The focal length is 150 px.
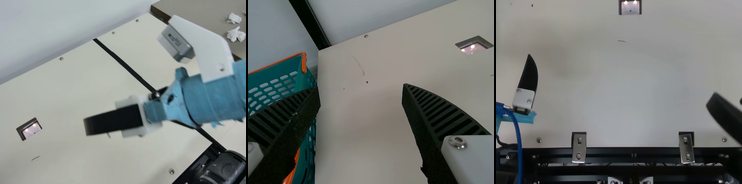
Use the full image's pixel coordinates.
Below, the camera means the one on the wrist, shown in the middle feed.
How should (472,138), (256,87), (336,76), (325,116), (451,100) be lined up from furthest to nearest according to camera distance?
1. (256,87)
2. (336,76)
3. (325,116)
4. (451,100)
5. (472,138)

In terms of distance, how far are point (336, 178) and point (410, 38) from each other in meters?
0.379

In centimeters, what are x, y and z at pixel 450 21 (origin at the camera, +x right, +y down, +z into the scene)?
(22.7, -19.4, 42.4)

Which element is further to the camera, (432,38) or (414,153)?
(432,38)

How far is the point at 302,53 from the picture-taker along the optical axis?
1.354 feet

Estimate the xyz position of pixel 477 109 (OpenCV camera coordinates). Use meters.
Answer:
(0.178, 0.033, 0.249)

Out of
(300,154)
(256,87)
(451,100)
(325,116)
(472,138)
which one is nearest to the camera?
(472,138)

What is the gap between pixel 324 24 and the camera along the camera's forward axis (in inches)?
19.65

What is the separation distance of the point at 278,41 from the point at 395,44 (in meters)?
0.401

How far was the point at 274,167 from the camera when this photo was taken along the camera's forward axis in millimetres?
72

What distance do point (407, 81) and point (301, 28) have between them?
1.323 feet

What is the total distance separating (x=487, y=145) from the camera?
2.54 inches

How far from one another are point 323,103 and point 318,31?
0.262 meters

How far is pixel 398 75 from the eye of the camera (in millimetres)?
342

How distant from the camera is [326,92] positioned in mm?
368

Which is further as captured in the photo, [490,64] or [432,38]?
[432,38]

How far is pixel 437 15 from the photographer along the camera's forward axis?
1.509 ft

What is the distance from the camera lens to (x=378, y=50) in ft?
1.395

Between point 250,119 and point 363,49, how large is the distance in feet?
1.280

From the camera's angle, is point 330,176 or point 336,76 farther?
point 336,76

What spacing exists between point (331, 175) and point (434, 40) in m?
0.385

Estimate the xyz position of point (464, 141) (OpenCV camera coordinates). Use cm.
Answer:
(4.2, 2.3, 6.7)

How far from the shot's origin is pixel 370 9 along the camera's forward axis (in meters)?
0.500
